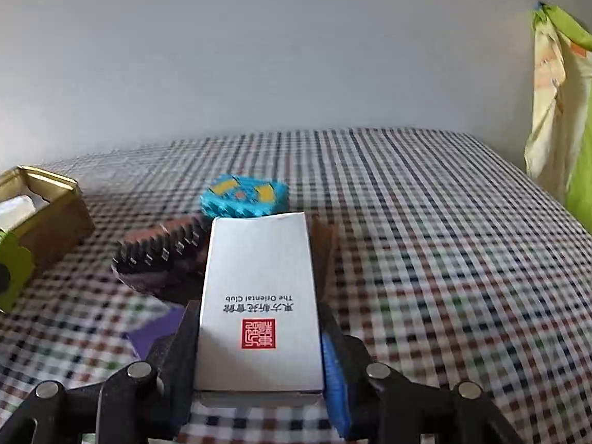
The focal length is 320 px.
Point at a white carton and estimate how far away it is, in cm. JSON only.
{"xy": [259, 337], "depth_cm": 9.6}
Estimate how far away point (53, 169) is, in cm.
46.1
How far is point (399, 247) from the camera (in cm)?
22.7
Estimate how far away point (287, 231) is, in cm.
12.5
